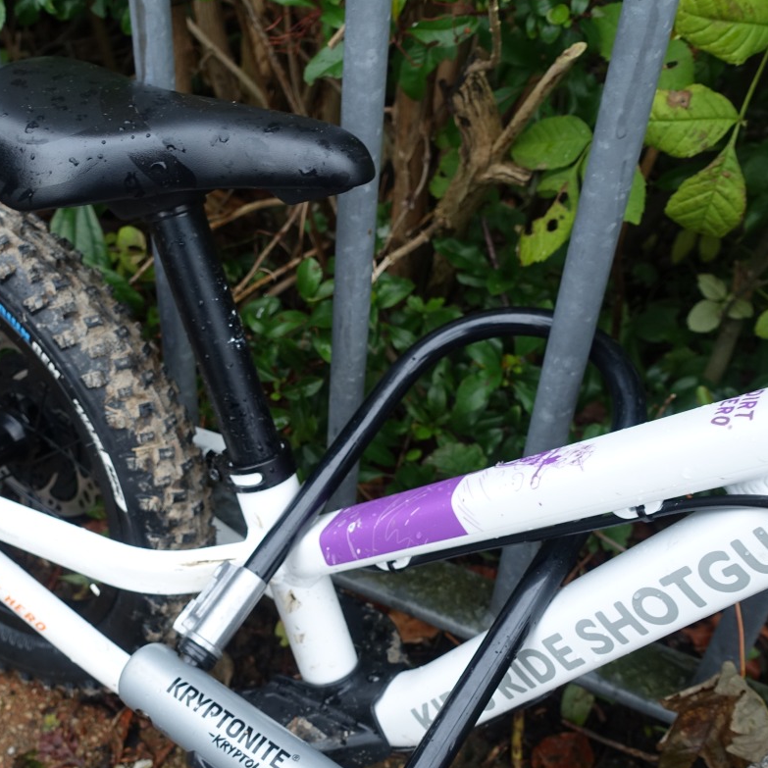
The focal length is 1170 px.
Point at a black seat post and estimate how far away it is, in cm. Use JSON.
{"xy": [219, 345], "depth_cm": 59.5}
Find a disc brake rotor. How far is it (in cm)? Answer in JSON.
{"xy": [47, 428], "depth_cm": 76.1}
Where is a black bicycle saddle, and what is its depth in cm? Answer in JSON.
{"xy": [139, 140], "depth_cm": 54.1}
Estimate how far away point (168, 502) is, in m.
0.65
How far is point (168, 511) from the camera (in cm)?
65.5
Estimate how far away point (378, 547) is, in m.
0.59
